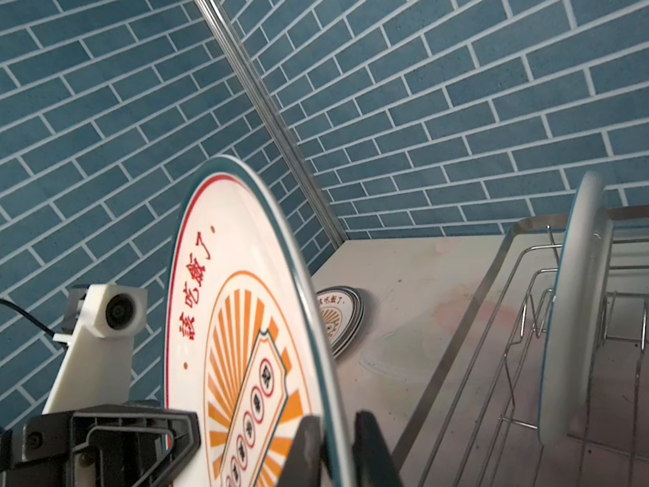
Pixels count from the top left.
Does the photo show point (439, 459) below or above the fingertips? below
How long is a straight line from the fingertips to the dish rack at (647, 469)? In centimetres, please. 34.5 cm
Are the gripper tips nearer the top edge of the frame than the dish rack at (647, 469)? yes
